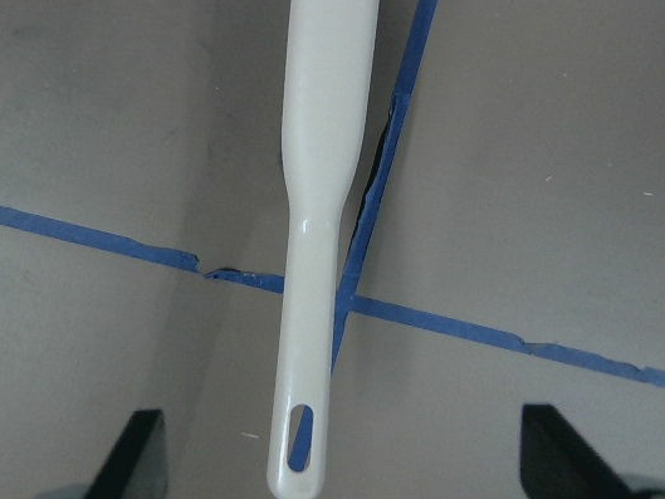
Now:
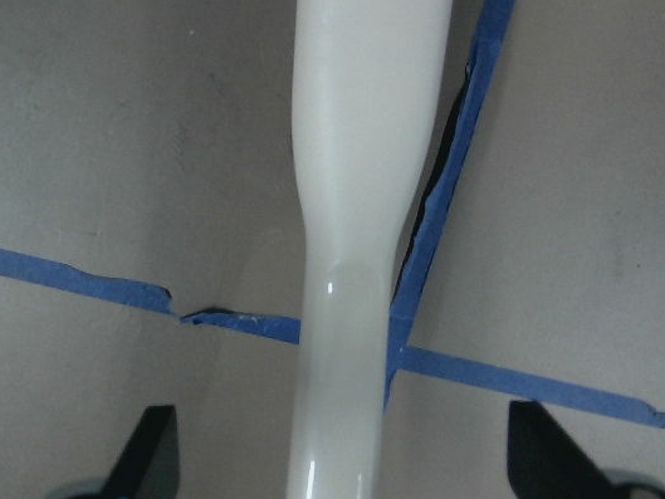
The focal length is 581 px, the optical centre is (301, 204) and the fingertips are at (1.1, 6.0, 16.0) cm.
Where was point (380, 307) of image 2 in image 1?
[332, 252]
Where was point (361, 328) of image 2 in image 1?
[321, 267]
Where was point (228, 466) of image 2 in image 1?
[234, 382]
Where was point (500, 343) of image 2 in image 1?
[417, 293]
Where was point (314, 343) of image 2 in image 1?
[292, 279]
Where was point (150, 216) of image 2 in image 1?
[186, 206]
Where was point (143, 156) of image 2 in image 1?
[183, 166]
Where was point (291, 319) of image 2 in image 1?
[278, 276]
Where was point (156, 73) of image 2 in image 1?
[193, 113]
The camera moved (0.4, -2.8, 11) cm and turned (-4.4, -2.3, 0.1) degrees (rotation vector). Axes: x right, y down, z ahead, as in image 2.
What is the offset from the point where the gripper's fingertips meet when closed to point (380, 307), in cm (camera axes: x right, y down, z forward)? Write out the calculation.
Match in image 1: (332, 252)
Lens distortion: small
Corrected for the turn = (332, 252) rotated by (4.4, 2.3, -0.1) degrees = (355, 207)
Shift in y = 207 - 307 = -100 px
Pixels from centre = 207 - 204 = 3 px
Depth = (focal length · move down - pixels from centre · move ahead) / shift = (581 · (-2.8) - 3 · 11) / (-100) = (-1626.8 - 33) / (-100) = -1659.8 / (-100) = 16.6 cm
Right of the camera = (x - centre x) · depth / focal length = (380 - 301) · 16.6 / 581 = 2.3 cm
Down from the camera = (y - centre y) · depth / focal length = (307 - 204) · 16.6 / 581 = 2.9 cm
From the fingertips = (right, down, depth) - fingertips = (2.3, 2.9, 16.6) - (1.1, 6.0, 16.0) = (1.2, -3.1, 0.6) cm
If I closed now, would that point be between the fingertips? no
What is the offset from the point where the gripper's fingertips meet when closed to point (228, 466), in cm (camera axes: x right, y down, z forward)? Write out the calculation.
Match in image 1: (234, 382)
Lens distortion: small
Corrected for the turn = (234, 382) rotated by (4.4, 2.3, -0.1) degrees = (259, 334)
Shift in y = 334 - 466 = -132 px
Pixels from centre = 334 - 204 = 130 px
Depth = (focal length · move down - pixels from centre · move ahead) / shift = (581 · (-2.8) - 130 · 11) / (-132) = (-1626.8 - 1430) / (-132) = -3056.8 / (-132) = 23.2 cm
Right of the camera = (x - centre x) · depth / focal length = (228 - 301) · 23.2 / 581 = -2.9 cm
Down from the camera = (y - centre y) · depth / focal length = (466 - 204) · 23.2 / 581 = 10.5 cm
From the fingertips = (right, down, depth) - fingertips = (-2.9, 10.5, 23.2) - (1.1, 6.0, 16.0) = (-4.0, 4.5, 7.2) cm
If I closed now, would that point be between the fingertips? no
